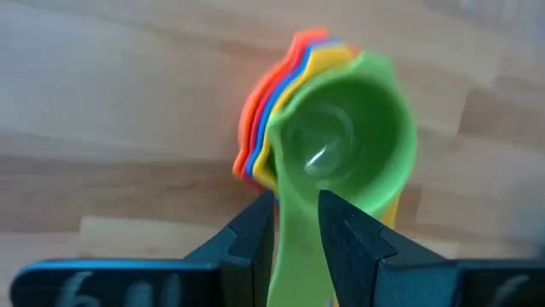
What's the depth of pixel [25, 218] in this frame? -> ~6.0 in.
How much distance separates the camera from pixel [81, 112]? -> ~5.9 in.
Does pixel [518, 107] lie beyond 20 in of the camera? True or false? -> False.
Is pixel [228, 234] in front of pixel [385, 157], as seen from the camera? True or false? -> True.
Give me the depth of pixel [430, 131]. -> ~8.1 in.
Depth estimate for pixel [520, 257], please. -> ~9.9 in.
